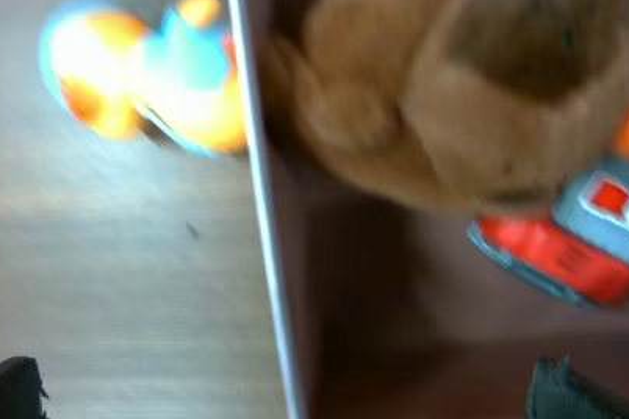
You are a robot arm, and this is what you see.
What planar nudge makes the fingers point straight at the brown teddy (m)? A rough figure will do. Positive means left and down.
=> [-0.05, -0.04]
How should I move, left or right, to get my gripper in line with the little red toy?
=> right
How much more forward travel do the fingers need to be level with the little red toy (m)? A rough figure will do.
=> 0.08
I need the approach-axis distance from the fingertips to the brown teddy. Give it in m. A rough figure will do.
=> 0.06
